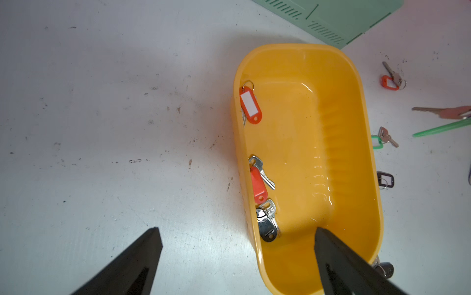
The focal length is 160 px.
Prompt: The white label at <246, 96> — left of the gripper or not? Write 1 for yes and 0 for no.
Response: 0

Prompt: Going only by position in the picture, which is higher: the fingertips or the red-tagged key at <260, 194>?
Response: the red-tagged key at <260, 194>

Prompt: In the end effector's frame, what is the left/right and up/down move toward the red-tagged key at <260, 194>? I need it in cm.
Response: 3.2 right; 6.1 down

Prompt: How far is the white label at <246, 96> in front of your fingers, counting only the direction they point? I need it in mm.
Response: 159

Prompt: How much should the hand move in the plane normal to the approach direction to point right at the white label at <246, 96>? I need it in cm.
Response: 1.3 right; 4.3 up

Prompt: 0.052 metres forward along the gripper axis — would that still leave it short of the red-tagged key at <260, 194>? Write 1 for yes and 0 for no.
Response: 1

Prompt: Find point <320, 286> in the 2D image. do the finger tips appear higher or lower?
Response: higher

